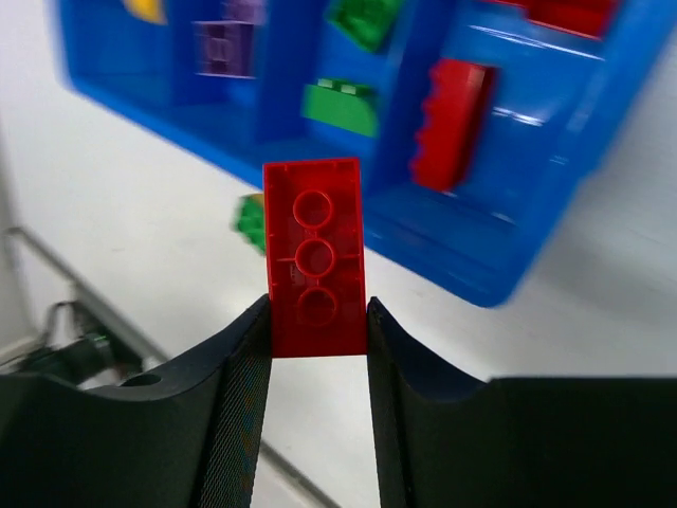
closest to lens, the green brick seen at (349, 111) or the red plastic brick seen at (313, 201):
red plastic brick
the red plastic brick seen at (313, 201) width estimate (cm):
3.1
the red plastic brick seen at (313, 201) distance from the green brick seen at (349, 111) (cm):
12.1
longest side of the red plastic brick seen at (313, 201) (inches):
2.4
